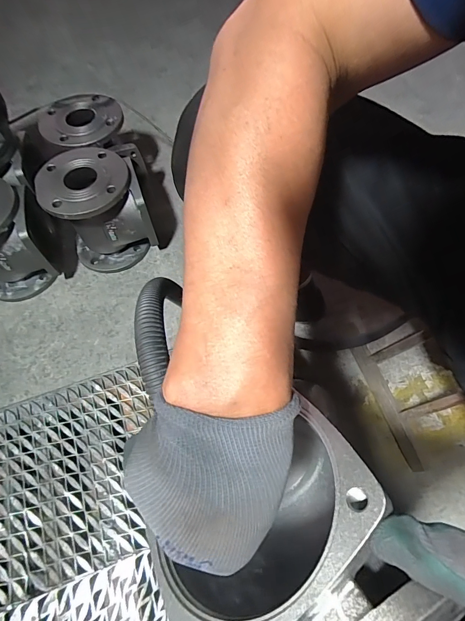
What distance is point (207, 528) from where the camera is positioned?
0.176 meters

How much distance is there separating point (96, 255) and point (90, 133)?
24.9 cm

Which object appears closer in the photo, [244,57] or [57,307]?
[244,57]

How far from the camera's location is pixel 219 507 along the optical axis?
0.565 ft

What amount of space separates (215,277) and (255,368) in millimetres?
50

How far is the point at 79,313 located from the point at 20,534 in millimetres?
434

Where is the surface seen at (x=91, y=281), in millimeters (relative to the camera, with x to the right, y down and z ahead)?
(-318, -66, 777)

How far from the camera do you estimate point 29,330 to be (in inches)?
28.68

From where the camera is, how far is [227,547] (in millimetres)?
178

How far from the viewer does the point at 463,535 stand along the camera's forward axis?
16.8cm

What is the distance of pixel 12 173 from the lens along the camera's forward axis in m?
0.688

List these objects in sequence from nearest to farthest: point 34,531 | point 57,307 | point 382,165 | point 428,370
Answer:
point 382,165 → point 34,531 → point 428,370 → point 57,307

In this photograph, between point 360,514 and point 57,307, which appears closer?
point 360,514

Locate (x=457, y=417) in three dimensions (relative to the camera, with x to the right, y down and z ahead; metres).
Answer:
(0.413, 0.195, 0.630)

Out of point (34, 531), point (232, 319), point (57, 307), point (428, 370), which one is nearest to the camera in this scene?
point (232, 319)

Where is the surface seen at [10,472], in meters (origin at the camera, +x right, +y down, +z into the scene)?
(-0.281, 0.204, 0.435)

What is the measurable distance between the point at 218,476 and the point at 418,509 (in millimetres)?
558

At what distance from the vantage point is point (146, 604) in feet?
1.211

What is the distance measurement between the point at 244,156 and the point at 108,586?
457 mm

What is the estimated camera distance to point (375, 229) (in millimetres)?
319

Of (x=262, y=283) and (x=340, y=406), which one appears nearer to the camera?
(x=262, y=283)

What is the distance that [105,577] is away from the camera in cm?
38.2

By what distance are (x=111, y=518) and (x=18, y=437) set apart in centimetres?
16.7
